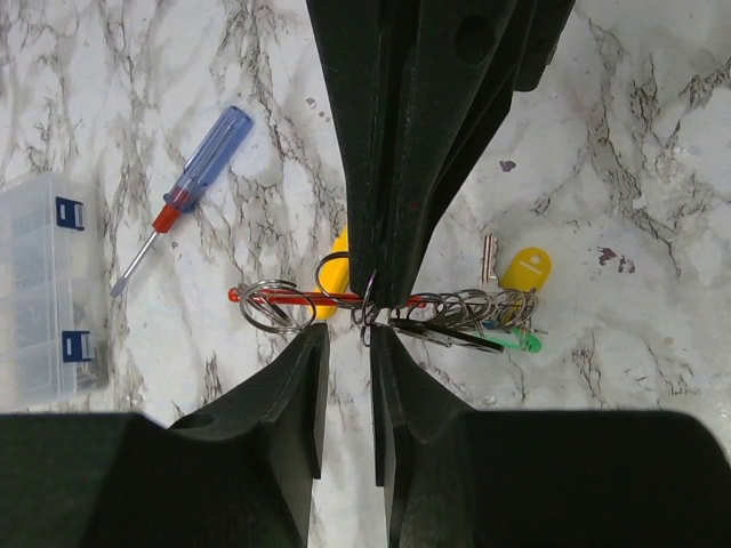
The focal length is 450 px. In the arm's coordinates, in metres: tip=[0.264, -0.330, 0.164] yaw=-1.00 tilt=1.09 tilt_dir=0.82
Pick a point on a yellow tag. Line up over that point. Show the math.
Yellow tag: at (529, 271)
Going straight down, the gripper lands at: (458, 343)
Gap right in the picture ≈ 0.044 m
Gap up in the picture ≈ 0.042 m
Picture right, in the arm's axes = (cos(yaw), sin(yaw)) = (cos(-1.00), sin(-1.00)) = (0.540, -0.841)
Picture up, in the arm's axes = (-sin(yaw), cos(yaw)) = (0.841, 0.540)
Move = gap right * picture right + gap up * picture up = 0.044 * (0.540, -0.841) + 0.042 * (0.841, 0.540) = (0.059, -0.014) m
New position = tip + move = (0.264, -0.330) + (0.059, -0.014) = (0.323, -0.344) m
Length of the move = sqrt(0.059^2 + (-0.014)^2) = 0.061 m
Lined up already (within 0.02 m)? 0.061 >= 0.02, so no
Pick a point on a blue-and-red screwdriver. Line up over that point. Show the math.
Blue-and-red screwdriver: at (232, 126)
Going straight down, the gripper lands at: (458, 343)
Gap right in the picture ≈ -0.169 m
Gap up in the picture ≈ 0.173 m
Picture right, in the arm's axes = (cos(yaw), sin(yaw)) = (cos(-1.00), sin(-1.00)) = (0.540, -0.841)
Picture up, in the arm's axes = (-sin(yaw), cos(yaw)) = (0.841, 0.540)
Move = gap right * picture right + gap up * picture up = -0.169 * (0.540, -0.841) + 0.173 * (0.841, 0.540) = (0.054, 0.236) m
New position = tip + move = (0.264, -0.330) + (0.054, 0.236) = (0.318, -0.094) m
Length of the move = sqrt(0.054^2 + 0.236^2) = 0.242 m
Lined up already (within 0.02 m)? 0.242 >= 0.02, so no
